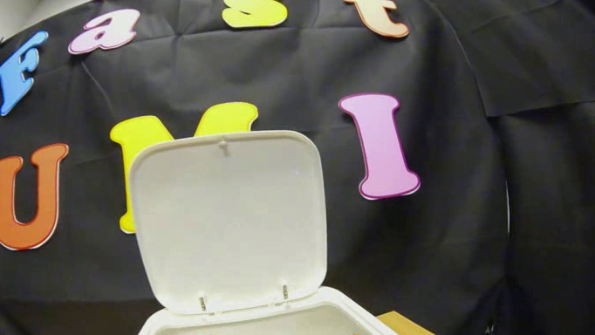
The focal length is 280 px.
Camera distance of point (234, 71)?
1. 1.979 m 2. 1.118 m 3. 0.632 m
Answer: 3
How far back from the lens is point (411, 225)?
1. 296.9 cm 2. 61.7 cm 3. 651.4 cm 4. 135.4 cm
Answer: 2
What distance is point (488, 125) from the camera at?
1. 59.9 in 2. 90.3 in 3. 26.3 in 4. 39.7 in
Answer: 3
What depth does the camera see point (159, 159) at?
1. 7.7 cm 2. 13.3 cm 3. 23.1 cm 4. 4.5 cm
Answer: 3
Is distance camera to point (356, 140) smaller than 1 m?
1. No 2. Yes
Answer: 2
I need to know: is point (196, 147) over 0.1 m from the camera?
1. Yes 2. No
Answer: 1
